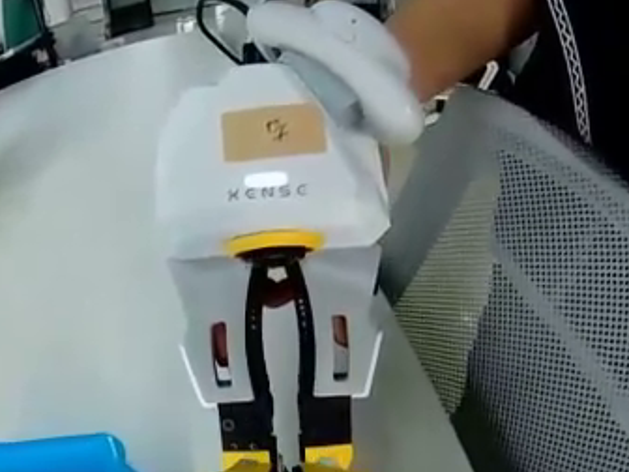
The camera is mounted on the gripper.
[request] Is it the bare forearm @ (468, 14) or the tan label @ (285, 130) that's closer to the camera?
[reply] The tan label.
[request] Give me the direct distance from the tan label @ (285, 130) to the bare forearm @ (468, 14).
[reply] 20 cm.
